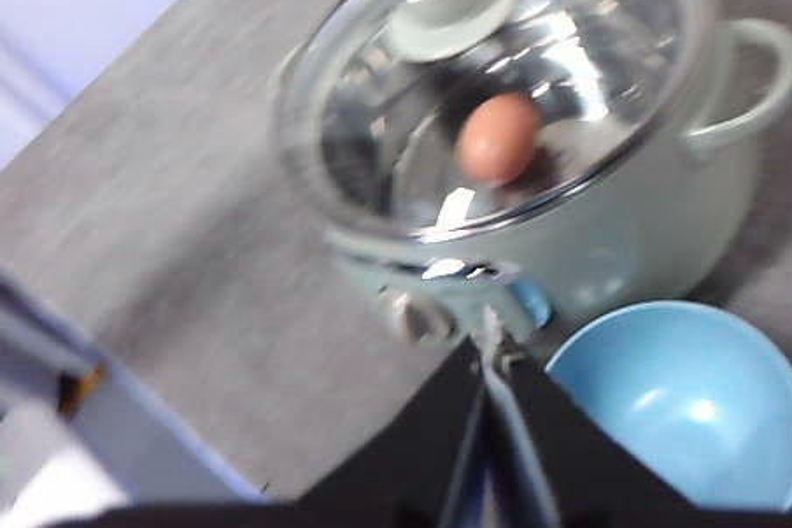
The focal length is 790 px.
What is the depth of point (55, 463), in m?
0.538
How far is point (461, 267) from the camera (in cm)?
35.2
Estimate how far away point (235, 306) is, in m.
0.561
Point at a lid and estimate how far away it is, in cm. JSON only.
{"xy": [572, 7], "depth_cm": 47.0}
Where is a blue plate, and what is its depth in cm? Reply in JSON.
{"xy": [684, 385], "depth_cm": 38.7}
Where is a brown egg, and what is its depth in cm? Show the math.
Location: (498, 135)
Edge pixels: (466, 173), (534, 105)
Size in pixels = √((534 - 466)² + (173 - 105)²) = 96 px
Actual size ≈ 5.5 cm
Distance from the camera = focal length × actual size / size in pixels = 790 × 5.5 / 96 = 45.3 cm
